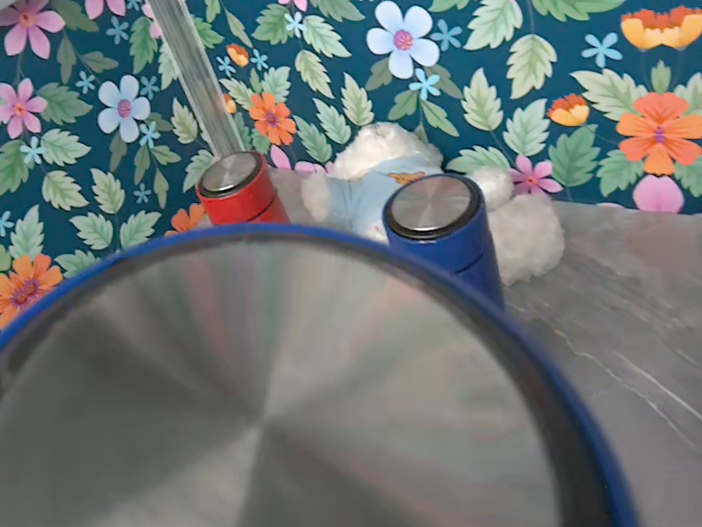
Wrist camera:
**Question:** So how far away from us is pixel 96,18 in this picture?
**Answer:** 0.712 metres.

**Question:** So how far away from us is pixel 527,115 in this picture?
**Answer:** 0.658 metres.

**Question:** So how far away from us is pixel 385,106 in this picture?
**Answer:** 0.737 metres.

